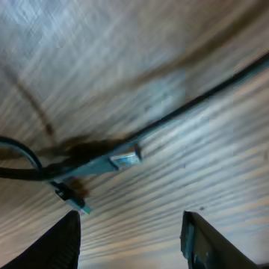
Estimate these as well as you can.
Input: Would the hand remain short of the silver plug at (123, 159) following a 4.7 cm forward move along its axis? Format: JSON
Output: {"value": false}
